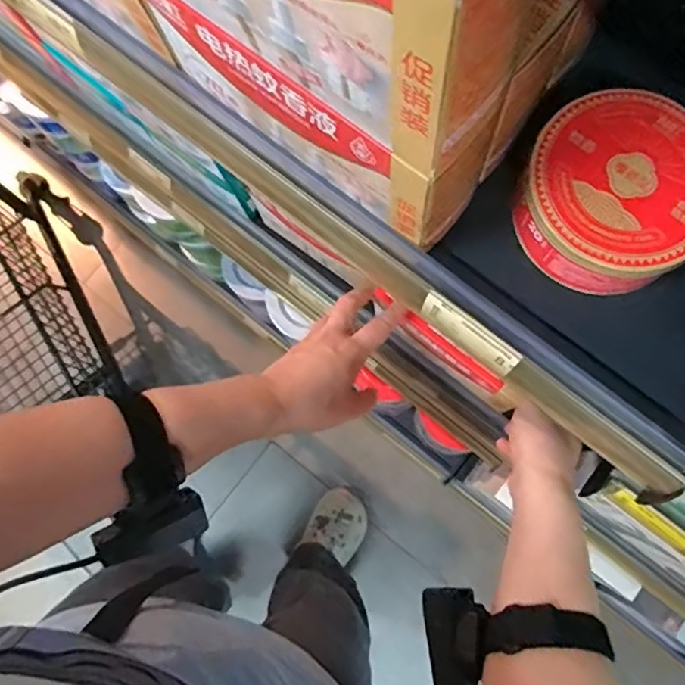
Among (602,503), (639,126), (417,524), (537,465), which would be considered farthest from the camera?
(417,524)

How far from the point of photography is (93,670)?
0.353 meters

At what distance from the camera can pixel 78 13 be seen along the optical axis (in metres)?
0.380

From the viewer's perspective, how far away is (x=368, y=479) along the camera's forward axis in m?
1.317

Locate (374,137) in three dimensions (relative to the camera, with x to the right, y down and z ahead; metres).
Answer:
(0.014, -0.087, 0.246)

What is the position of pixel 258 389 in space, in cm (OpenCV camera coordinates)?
(-5.9, 3.3, 41.8)

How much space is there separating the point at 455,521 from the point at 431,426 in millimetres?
235

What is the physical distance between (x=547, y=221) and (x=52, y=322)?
106.4 cm

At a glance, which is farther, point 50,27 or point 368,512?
point 368,512

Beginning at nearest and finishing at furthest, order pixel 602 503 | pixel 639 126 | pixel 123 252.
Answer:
pixel 639 126, pixel 602 503, pixel 123 252

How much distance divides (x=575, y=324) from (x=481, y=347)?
8.6 cm

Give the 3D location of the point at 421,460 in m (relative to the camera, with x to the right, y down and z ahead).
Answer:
(0.173, 0.258, 1.265)

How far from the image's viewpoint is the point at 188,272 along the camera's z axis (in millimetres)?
1355

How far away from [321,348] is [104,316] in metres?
1.266

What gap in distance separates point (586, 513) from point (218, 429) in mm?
482

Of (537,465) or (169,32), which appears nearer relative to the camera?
(169,32)

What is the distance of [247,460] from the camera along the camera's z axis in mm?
1410

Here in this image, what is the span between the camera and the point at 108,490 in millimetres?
354

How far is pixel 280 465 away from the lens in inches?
54.90

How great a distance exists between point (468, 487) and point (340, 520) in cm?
29.6

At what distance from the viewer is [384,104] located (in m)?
0.215

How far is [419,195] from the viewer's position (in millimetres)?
264

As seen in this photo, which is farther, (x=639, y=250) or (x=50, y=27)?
(x=50, y=27)
